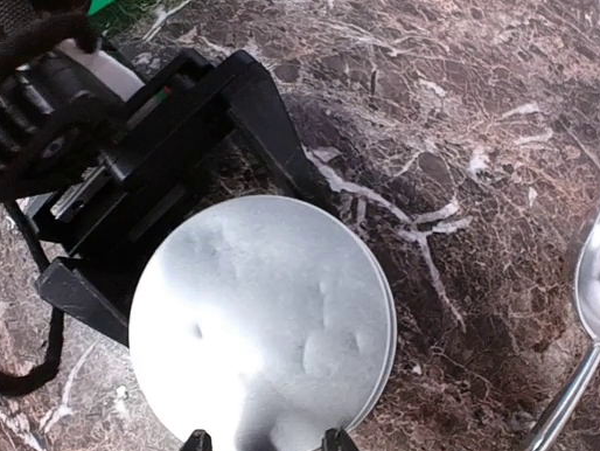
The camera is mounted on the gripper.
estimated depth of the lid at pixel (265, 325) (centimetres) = 11
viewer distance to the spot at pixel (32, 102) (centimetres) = 6
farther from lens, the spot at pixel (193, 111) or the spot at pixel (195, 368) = spot at pixel (193, 111)
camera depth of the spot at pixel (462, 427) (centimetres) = 15
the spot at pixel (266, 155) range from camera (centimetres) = 14
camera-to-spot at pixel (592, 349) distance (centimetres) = 12
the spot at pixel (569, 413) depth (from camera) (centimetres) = 12
